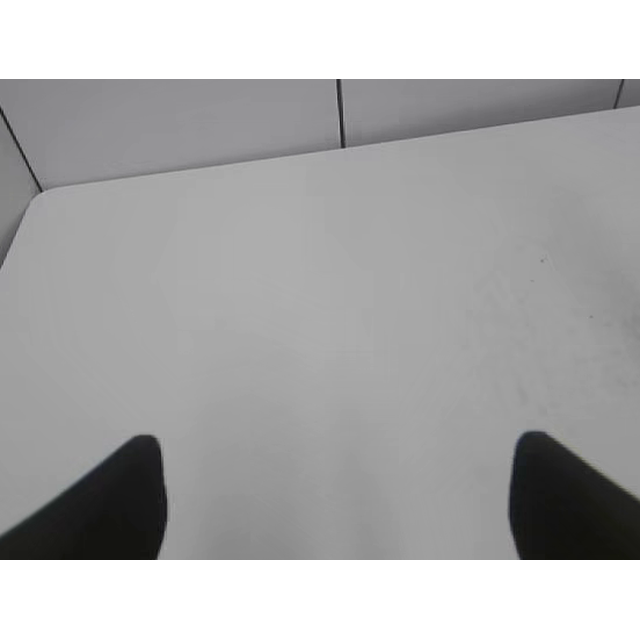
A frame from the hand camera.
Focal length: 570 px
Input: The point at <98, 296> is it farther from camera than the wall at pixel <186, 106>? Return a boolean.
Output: false
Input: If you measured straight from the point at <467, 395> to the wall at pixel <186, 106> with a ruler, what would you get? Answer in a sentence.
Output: The actual distance between the point at <467, 395> and the wall at pixel <186, 106> is close to 489 millimeters.
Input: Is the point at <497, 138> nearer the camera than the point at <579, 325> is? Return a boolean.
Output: false
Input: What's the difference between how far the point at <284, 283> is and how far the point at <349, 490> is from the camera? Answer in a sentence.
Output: Relative to the camera, the point at <284, 283> is deeper than the point at <349, 490> by 163 millimeters.
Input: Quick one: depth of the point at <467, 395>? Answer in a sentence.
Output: Along the camera's viewing axis, the point at <467, 395> is 441 millimeters out.
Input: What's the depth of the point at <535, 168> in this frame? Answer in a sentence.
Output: Looking through the camera, the point at <535, 168> is about 650 millimeters away.
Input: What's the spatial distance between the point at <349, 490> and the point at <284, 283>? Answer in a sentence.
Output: The segment joining the point at <349, 490> and the point at <284, 283> has a length of 231 millimeters.
